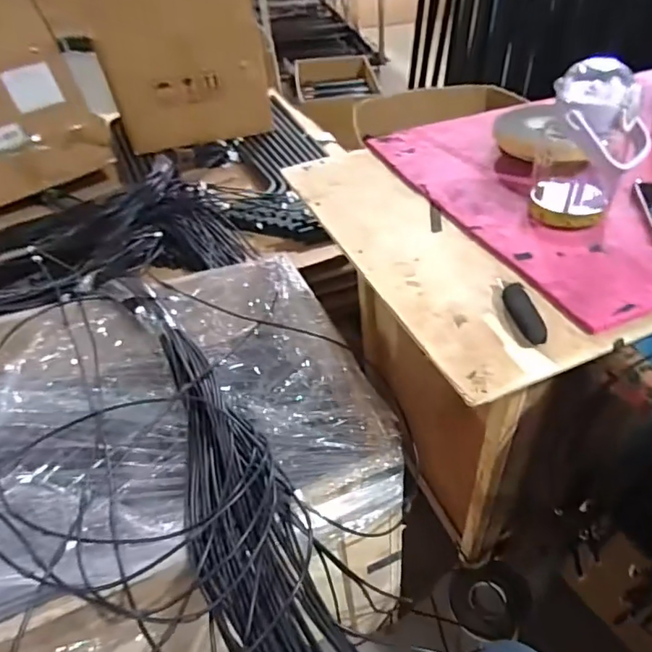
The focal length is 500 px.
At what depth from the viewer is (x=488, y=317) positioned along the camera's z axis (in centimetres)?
56.0

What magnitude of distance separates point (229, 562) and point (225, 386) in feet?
1.00

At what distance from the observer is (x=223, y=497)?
22.13 inches

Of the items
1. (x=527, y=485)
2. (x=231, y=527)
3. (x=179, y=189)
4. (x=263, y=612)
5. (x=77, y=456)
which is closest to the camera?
(x=263, y=612)

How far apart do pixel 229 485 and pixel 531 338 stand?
0.37m

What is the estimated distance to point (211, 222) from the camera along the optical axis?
115.5 centimetres

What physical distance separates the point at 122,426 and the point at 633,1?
91.26 inches

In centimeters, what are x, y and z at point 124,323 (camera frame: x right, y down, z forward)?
(-33.3, 0.6, 90.2)

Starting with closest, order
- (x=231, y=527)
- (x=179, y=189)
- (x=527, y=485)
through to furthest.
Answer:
(x=231, y=527), (x=527, y=485), (x=179, y=189)

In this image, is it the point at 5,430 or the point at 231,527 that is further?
the point at 5,430

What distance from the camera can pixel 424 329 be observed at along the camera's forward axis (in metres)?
0.56

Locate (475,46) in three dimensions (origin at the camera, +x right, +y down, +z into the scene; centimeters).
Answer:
(66.9, -118.9, 234.1)

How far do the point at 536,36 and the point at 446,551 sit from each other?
216.2 cm

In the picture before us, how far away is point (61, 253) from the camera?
1.15 metres

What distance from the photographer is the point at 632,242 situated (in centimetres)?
61.8

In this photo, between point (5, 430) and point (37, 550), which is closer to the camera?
point (37, 550)

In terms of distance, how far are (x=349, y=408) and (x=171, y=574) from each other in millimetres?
295

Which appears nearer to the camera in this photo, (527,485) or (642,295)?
(642,295)

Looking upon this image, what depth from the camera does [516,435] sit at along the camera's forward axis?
2.301 ft

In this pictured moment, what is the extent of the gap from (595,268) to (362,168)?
0.42m

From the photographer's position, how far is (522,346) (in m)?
0.52

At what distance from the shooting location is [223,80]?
147.3 centimetres

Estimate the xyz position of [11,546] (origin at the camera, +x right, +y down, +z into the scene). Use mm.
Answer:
(-346, 250, 569)
